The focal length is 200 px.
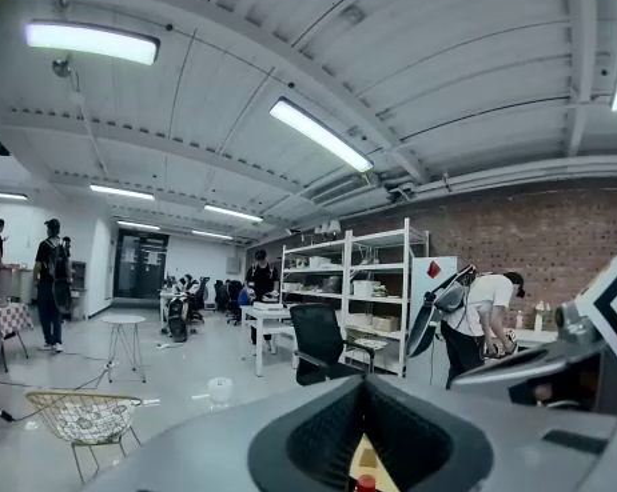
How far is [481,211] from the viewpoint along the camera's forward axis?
1989 mm

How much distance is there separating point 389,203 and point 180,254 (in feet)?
18.375

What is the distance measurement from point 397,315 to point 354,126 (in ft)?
8.367

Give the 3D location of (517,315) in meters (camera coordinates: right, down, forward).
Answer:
(2.195, 0.687, 1.343)

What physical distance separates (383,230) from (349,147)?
5.570 ft

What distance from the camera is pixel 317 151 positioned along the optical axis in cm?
267.5

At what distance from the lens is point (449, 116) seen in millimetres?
1593

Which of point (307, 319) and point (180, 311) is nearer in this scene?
point (307, 319)

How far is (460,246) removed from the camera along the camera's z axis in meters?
2.150

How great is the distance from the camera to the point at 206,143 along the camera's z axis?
2.658 m

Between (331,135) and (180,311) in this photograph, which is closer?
(331,135)

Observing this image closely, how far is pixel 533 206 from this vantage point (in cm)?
145.8

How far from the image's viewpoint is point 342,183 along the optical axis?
2.978 metres

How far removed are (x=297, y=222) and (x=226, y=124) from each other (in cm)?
333.8

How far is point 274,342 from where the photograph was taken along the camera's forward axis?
10.195 feet

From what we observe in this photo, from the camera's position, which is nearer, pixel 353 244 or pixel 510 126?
pixel 510 126

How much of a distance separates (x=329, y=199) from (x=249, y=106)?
1.853 meters

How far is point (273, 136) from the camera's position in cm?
248.4

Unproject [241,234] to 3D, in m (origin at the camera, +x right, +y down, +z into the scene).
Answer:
(-1.928, -0.360, 5.892)

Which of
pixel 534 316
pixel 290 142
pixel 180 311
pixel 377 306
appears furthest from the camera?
pixel 180 311

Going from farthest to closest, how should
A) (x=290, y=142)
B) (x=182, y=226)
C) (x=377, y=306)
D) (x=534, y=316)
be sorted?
(x=182, y=226)
(x=377, y=306)
(x=290, y=142)
(x=534, y=316)

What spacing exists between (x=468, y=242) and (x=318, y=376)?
2.360 metres

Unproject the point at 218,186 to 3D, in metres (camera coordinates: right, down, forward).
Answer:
(-1.772, -1.182, 3.951)
